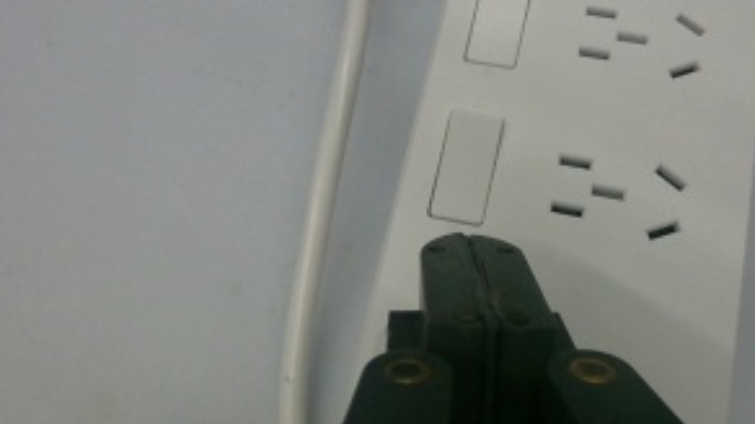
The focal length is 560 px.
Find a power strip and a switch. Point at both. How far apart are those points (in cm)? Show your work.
Power strip: at (580, 153), depth ≈ 13.9 cm
Switch: at (474, 130), depth ≈ 14.2 cm
Difference in the image plane ≈ 2.7 cm
Depth difference = 14.2 − 13.9 = 0.3 cm
Distance = √(difference in the image plane² + depth difference²) = √(2.7² + 0.3²) = 2.7 cm
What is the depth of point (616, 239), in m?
0.133
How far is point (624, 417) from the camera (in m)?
0.063
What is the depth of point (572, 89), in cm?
14.4
